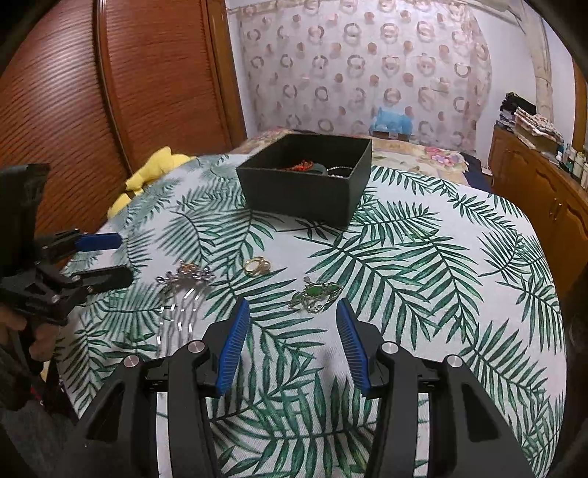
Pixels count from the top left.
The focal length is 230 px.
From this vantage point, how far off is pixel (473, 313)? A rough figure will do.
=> Estimated at 14 centimetres.
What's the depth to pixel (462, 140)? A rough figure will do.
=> It's roughly 140 centimetres from the lens.
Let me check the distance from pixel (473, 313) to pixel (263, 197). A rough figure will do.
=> Looks like 24 centimetres.
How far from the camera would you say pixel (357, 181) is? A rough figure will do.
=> 22 centimetres.
